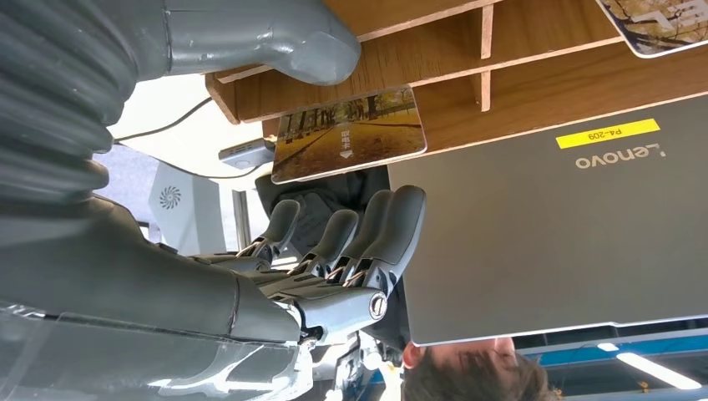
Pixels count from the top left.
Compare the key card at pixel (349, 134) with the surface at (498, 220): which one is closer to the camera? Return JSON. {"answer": "key card at pixel (349, 134)"}
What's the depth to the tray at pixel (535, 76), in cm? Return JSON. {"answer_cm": 15.5}
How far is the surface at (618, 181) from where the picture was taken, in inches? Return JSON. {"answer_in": 10.6}
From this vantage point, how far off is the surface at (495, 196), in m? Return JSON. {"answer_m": 0.289}
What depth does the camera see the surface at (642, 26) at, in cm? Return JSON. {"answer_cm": 9.4}
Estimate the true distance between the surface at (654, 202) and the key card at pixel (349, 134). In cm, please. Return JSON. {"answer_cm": 25.2}
